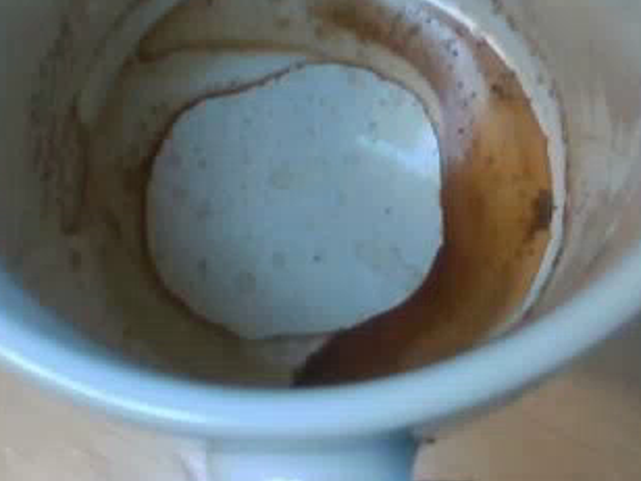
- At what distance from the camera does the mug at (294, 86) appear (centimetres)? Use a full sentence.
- The camera sees the mug at (294, 86) at a depth of 16.7 centimetres.
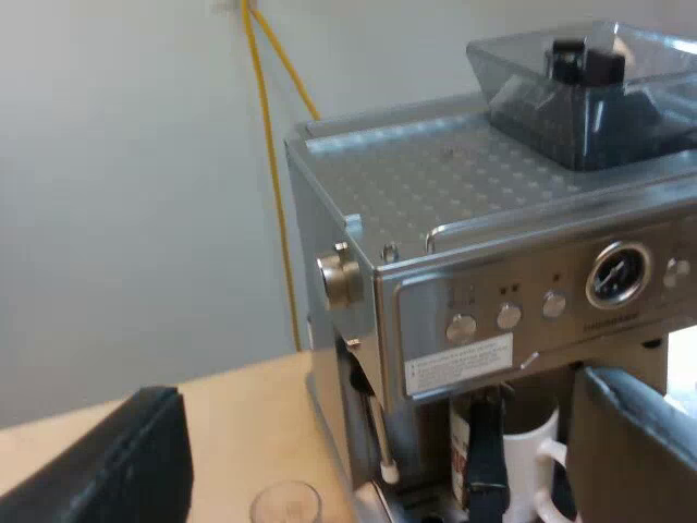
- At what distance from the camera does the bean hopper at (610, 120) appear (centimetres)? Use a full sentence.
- The camera sees the bean hopper at (610, 120) at a depth of 41.6 centimetres.
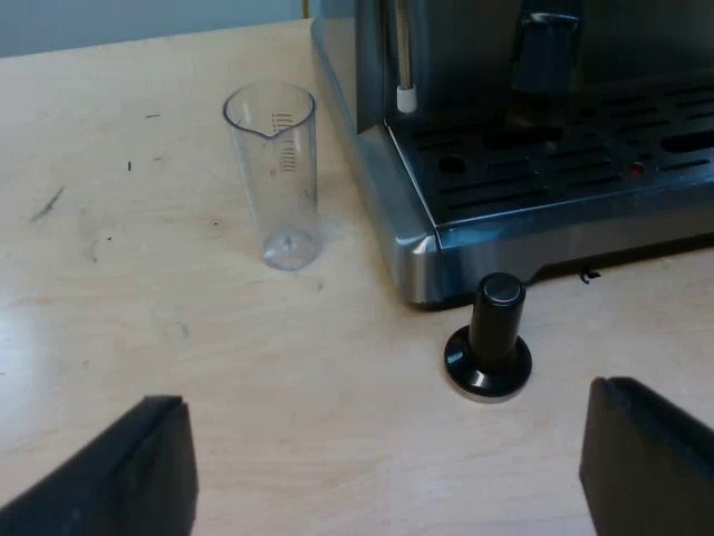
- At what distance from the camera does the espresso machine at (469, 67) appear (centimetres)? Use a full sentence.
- The camera sees the espresso machine at (469, 67) at a depth of 44.3 centimetres.
